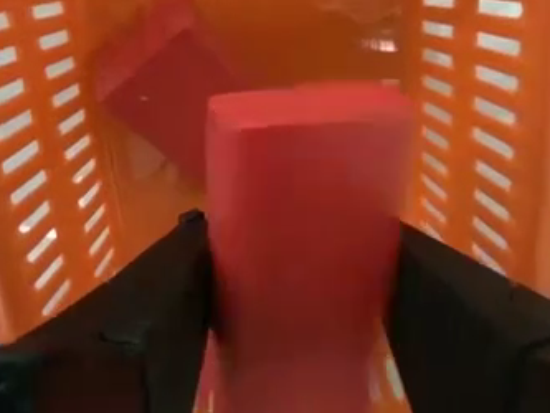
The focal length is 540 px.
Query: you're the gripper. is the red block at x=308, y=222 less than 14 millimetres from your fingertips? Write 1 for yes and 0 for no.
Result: 0
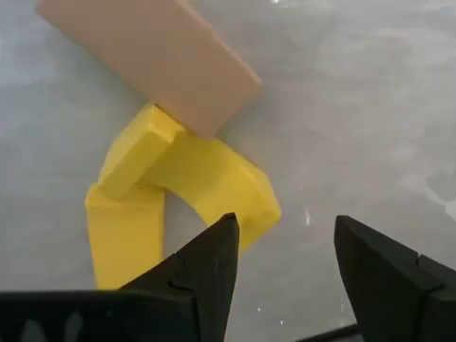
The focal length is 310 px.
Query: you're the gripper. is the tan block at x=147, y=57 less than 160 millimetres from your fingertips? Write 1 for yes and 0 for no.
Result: 1
